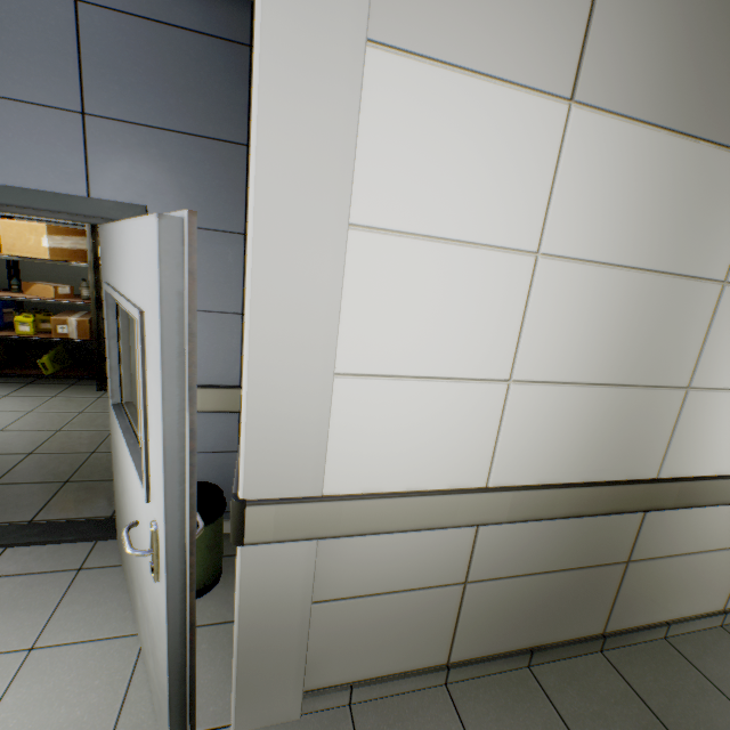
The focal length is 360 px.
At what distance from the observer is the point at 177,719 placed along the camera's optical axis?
134 centimetres

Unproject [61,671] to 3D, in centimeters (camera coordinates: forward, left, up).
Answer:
(172, 143, -144)

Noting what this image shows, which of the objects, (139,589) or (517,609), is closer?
(139,589)

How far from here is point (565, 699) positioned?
1851 millimetres

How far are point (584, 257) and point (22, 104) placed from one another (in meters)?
2.74

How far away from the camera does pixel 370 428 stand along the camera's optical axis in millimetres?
1383

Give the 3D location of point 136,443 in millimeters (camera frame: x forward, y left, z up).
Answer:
(1604, 1005, -343)

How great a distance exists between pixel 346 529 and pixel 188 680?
2.45 feet

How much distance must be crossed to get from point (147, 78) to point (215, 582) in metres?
2.87

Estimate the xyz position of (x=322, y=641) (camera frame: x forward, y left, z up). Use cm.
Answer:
(160, 19, -121)

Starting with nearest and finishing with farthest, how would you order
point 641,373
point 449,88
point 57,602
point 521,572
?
point 449,88 → point 641,373 → point 521,572 → point 57,602

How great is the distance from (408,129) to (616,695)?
9.27 feet

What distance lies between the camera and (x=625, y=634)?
2146mm

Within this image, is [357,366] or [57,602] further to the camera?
[57,602]

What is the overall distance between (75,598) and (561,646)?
275cm

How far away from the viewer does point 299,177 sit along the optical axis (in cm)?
107

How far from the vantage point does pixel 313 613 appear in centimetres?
155

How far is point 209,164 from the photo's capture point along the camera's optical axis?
2.09 meters

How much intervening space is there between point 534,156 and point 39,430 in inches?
194

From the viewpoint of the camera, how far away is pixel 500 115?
1.20 meters

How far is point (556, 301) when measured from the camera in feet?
4.73

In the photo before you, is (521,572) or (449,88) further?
(521,572)

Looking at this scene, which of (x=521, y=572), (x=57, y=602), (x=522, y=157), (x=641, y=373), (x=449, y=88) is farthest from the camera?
(x=57, y=602)
